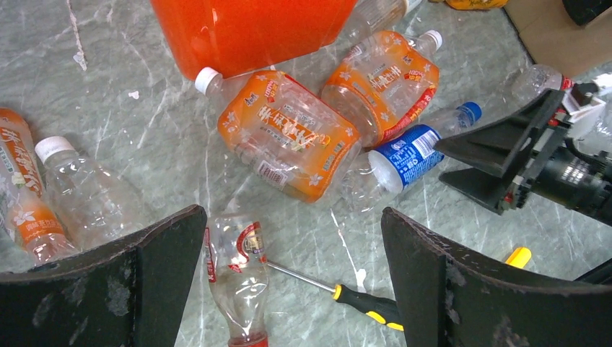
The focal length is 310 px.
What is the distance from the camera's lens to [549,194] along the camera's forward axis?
1.064ft

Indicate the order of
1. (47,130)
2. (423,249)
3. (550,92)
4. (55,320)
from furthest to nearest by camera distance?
(47,130), (550,92), (423,249), (55,320)

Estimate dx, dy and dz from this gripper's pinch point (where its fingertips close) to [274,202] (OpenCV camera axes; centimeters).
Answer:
(-3.1, 1.5, 23.3)

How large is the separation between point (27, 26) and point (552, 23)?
2.355ft

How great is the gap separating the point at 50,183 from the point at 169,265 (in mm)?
278

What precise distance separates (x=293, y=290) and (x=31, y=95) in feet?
1.243

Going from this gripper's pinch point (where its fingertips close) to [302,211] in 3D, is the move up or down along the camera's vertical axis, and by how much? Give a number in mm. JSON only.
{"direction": "down", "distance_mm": 27}

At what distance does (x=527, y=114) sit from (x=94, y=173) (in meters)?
0.466

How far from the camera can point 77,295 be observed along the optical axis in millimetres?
66

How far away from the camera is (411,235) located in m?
0.107

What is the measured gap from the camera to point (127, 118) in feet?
1.221

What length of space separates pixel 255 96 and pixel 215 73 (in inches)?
2.30

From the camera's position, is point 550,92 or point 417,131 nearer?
point 550,92

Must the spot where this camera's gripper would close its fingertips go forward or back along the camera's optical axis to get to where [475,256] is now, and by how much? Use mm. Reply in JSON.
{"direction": "back", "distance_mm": 62}

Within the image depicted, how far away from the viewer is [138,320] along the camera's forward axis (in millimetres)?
90

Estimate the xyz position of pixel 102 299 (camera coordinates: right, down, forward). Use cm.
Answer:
(-4.9, 3.0, 7.4)

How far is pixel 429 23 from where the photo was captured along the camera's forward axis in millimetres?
500

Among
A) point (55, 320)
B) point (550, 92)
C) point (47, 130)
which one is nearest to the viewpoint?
point (55, 320)

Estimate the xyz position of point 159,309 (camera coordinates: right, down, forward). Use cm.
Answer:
(-4.8, 4.4, 10.2)

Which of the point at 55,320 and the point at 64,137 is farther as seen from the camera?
the point at 64,137

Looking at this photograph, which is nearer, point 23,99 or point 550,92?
point 550,92

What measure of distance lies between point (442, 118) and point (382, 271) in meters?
0.216

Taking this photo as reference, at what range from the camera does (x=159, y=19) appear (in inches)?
11.82

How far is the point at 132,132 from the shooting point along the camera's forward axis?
0.369 m

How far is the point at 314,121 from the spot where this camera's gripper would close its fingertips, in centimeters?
20.6

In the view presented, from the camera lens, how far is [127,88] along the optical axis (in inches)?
15.00

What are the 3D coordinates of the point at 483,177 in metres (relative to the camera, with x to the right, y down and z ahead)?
(0.233, 0.003, 0.405)
